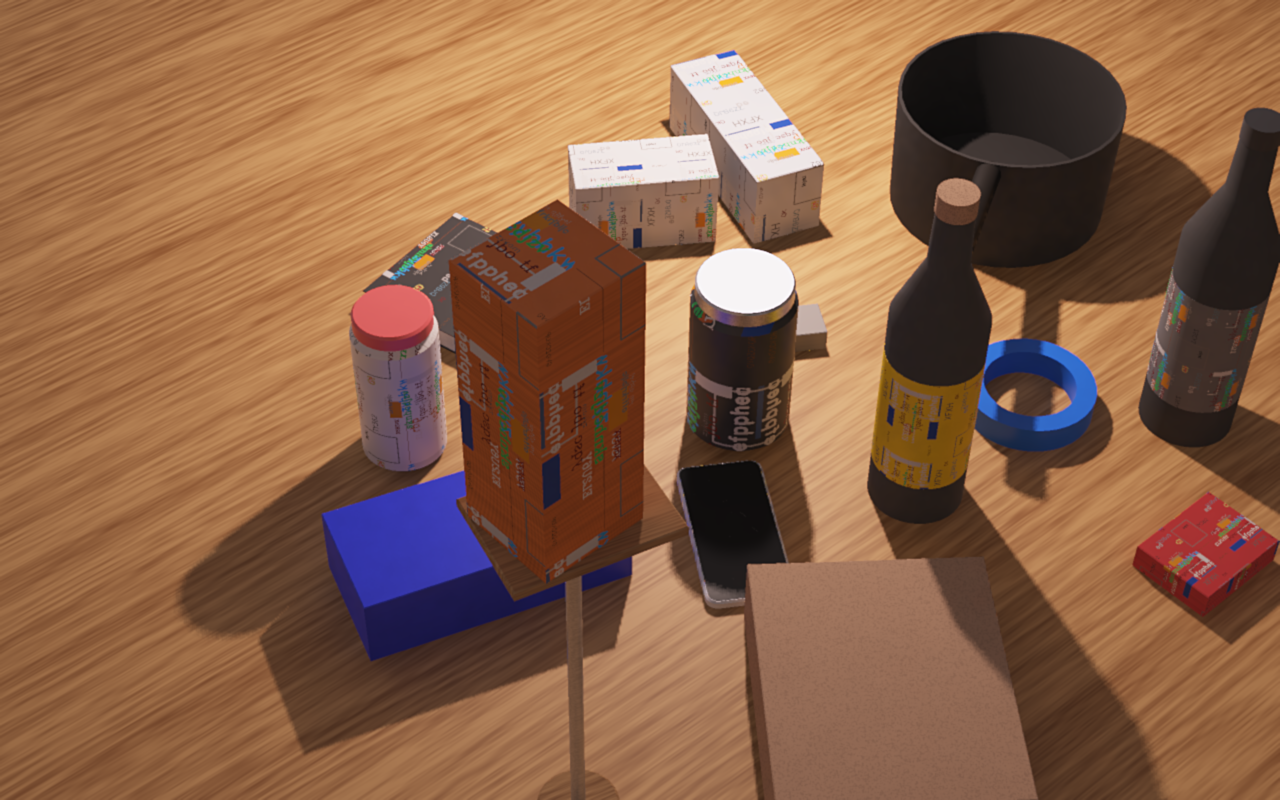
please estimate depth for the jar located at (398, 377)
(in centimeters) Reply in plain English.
The z-distance from the camera to the jar located at (398, 377) is 158 centimetres.
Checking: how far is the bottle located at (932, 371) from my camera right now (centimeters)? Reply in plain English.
From the lens, the bottle located at (932, 371) is about 151 centimetres away.
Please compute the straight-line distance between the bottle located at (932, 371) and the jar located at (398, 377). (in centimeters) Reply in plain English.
The bottle located at (932, 371) and the jar located at (398, 377) sit about 40 centimetres from each other.
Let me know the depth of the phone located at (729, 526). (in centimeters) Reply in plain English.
Seen from the camera, the phone located at (729, 526) lies at a depth of 161 centimetres.
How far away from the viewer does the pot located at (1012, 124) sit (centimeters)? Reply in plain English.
The estimated depth of the pot located at (1012, 124) from the camera is 196 centimetres.
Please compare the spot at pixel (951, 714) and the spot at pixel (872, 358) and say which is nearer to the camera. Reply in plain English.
Of the spot at pixel (951, 714) and the spot at pixel (872, 358), the one in front from the camera's view is the spot at pixel (951, 714).
